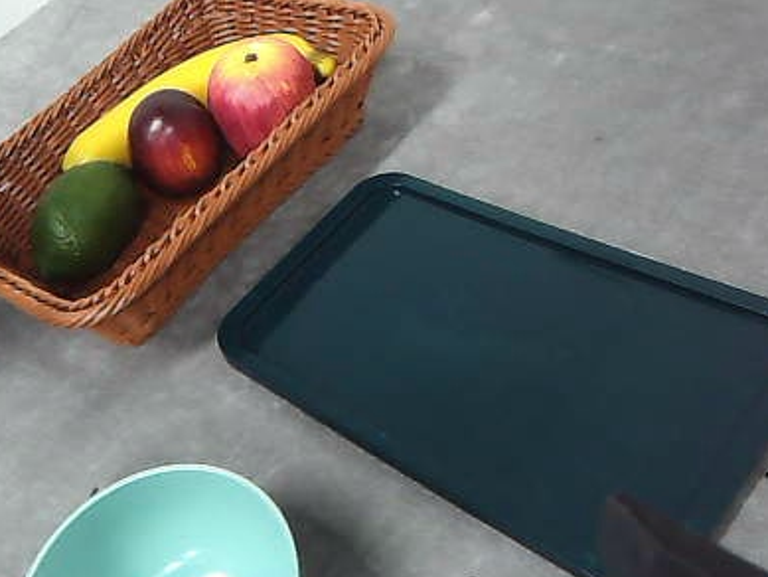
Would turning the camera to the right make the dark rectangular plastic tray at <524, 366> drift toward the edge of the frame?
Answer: no
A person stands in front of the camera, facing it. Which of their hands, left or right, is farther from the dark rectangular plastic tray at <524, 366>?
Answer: right
